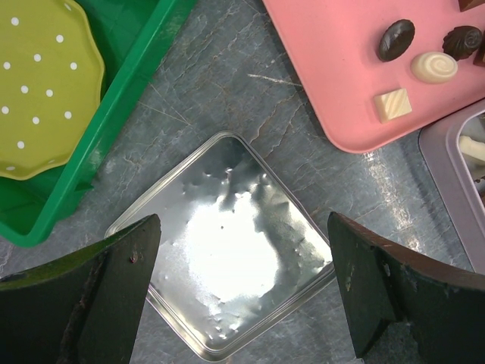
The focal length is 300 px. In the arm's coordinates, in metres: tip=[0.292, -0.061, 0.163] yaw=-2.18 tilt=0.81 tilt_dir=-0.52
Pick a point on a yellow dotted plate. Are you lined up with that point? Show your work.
Yellow dotted plate: pixel (51, 61)
Where the gripper would land, going straight down: (259, 190)
Error right in the picture ≈ -0.203 m
Error up in the picture ≈ 0.128 m
Picture right, in the arm's axes = (cos(yaw), sin(yaw)) = (cos(-2.18), sin(-2.18)) = (-0.572, -0.820)
Picture up, in the arm's axes = (-sin(yaw), cos(yaw)) = (0.820, -0.572)
Move = error right × picture right + error up × picture up = -0.203 × (-0.572, -0.820) + 0.128 × (0.820, -0.572) = (0.221, 0.093) m
Target = tip + move = (0.292, -0.061) + (0.221, 0.093) = (0.513, 0.032) m
Distance to move = √(0.221² + 0.093²) = 0.240 m
Lined up (within 0.02 m)? 0.240 ≥ 0.02, so no
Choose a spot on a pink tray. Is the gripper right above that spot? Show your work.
Pink tray: pixel (330, 37)
Where the gripper would land, going straight down: (259, 190)
Error right in the picture ≈ 0.067 m
Error up in the picture ≈ 0.145 m
Picture right, in the arm's axes = (cos(yaw), sin(yaw)) = (cos(-2.18), sin(-2.18)) = (-0.572, -0.820)
Picture up, in the arm's axes = (-sin(yaw), cos(yaw)) = (0.820, -0.572)
Move = error right × picture right + error up × picture up = 0.067 × (-0.572, -0.820) + 0.145 × (0.820, -0.572) = (0.081, -0.138) m
Target = tip + move = (0.292, -0.061) + (0.081, -0.138) = (0.373, -0.199) m
Distance to move = √(0.081² + (-0.138)²) = 0.160 m
Lined up (within 0.02 m)? 0.160 ≥ 0.02, so no
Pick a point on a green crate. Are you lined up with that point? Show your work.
Green crate: pixel (133, 30)
Where the gripper would land, going straight down: (259, 190)
Error right in the picture ≈ -0.122 m
Error up in the picture ≈ 0.157 m
Picture right, in the arm's axes = (cos(yaw), sin(yaw)) = (cos(-2.18), sin(-2.18)) = (-0.572, -0.820)
Picture up, in the arm's axes = (-sin(yaw), cos(yaw)) = (0.820, -0.572)
Move = error right × picture right + error up × picture up = -0.122 × (-0.572, -0.820) + 0.157 × (0.820, -0.572) = (0.199, 0.010) m
Target = tip + move = (0.292, -0.061) + (0.199, 0.010) = (0.491, -0.051) m
Distance to move = √(0.199² + 0.010²) = 0.199 m
Lined up (within 0.02 m)? 0.199 ≥ 0.02, so no
